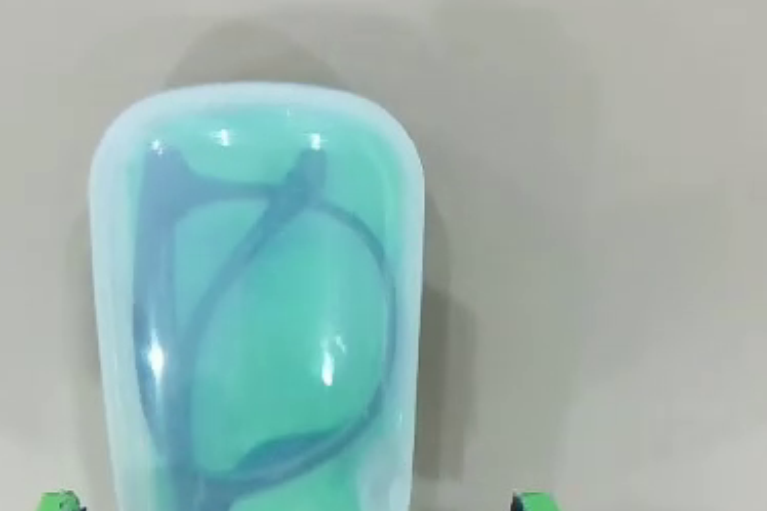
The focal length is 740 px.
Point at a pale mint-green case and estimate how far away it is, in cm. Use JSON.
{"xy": [259, 212], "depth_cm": 12.8}
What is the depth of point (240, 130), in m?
0.12
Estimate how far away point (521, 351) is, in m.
0.16
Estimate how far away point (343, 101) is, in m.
0.14
